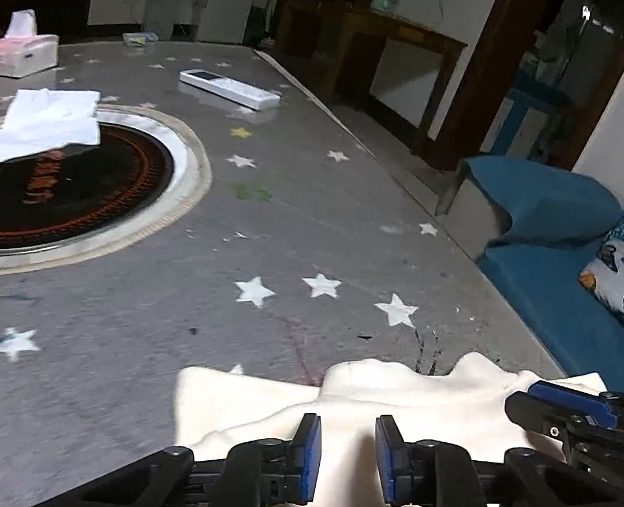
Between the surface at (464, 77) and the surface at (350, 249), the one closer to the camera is the surface at (350, 249).
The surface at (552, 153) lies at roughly 3.01 metres from the camera.
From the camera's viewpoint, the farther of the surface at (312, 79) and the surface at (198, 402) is the surface at (312, 79).
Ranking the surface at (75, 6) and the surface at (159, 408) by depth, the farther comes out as the surface at (75, 6).
